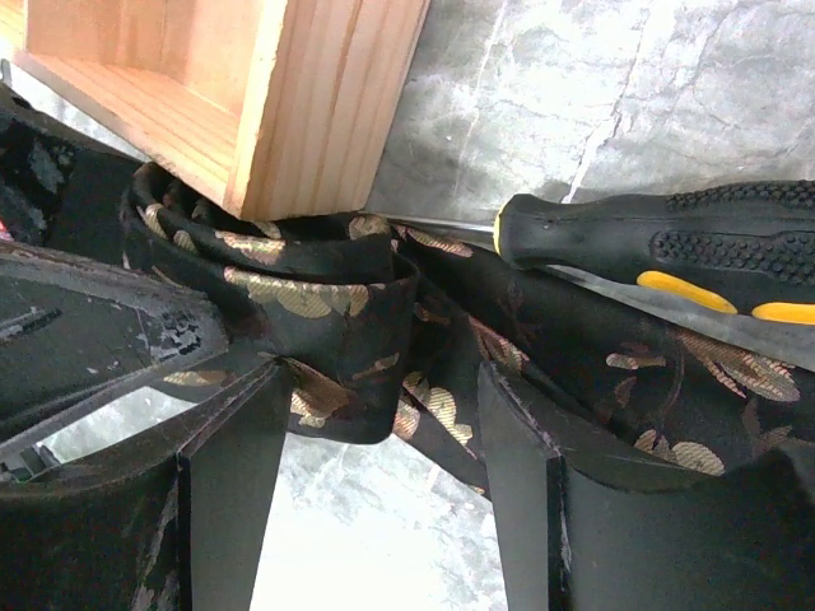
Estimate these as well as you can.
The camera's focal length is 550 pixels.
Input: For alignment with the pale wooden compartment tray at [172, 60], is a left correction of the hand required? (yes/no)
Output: Yes.
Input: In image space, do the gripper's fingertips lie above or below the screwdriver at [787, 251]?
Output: Below.
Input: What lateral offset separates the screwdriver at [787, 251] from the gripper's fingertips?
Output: 69 millimeters to the right.
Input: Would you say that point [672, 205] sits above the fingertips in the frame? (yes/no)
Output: Yes.
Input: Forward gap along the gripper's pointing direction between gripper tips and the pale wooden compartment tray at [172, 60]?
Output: About 121 millimeters.
